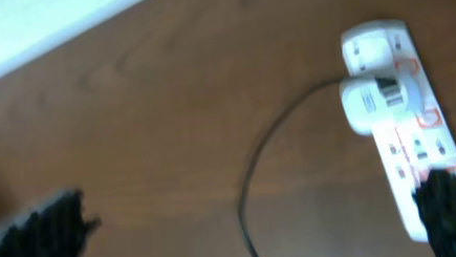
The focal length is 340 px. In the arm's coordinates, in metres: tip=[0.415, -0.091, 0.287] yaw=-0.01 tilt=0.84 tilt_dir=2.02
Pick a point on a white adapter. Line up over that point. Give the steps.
White adapter: at (390, 102)
Going straight down, the gripper lands at: (367, 192)
Gap right in the picture ~ 0.034 m
Gap up in the picture ~ 0.077 m
Picture right, in the arm's axes = (cos(yaw), sin(yaw)) = (cos(-0.01), sin(-0.01)) = (1.000, -0.010)
Picture up, in the arm's axes = (-sin(yaw), cos(yaw)) = (0.010, 1.000)
Move = gap right * picture right + gap up * picture up = 0.034 * (1.000, -0.010) + 0.077 * (0.010, 1.000) = (0.035, 0.077) m
New position = tip + move = (0.415, -0.091) + (0.035, 0.077) = (0.450, -0.014) m
Length of the move = sqrt(0.035**2 + 0.077**2) = 0.085 m
Already lined up (within 0.02 m)? 0.085 >= 0.02, so no
